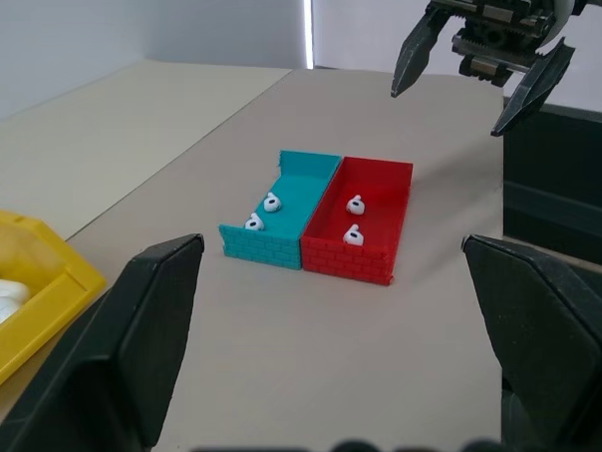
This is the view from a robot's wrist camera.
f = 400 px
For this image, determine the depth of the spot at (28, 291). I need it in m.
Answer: Roughly 0.28 m from the viewpoint.
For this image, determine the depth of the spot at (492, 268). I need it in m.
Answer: Roughly 0.09 m from the viewpoint.
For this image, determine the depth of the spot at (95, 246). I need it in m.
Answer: Roughly 0.34 m from the viewpoint.
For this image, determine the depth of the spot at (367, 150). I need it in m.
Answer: Roughly 0.46 m from the viewpoint.
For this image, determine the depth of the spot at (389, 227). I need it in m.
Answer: Roughly 0.34 m from the viewpoint.
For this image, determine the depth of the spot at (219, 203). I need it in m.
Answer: Roughly 0.39 m from the viewpoint.
